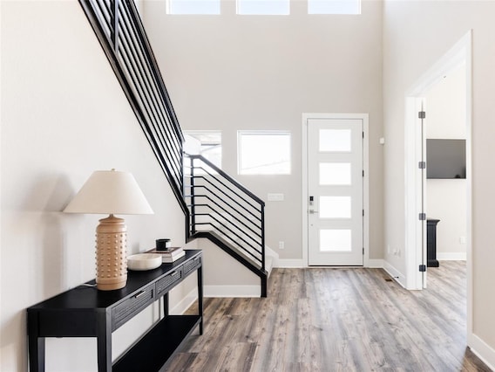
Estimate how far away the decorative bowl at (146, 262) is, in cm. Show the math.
Endpoints: (127, 262), (162, 262)
Physical size ≈ 23.8 cm
Size in the image = 162 - 127 = 35 px
Focal length ≈ 280 px
Depth = focal length · physical size / size in the image = 280 · 23.8 / 35 = 190.4 cm
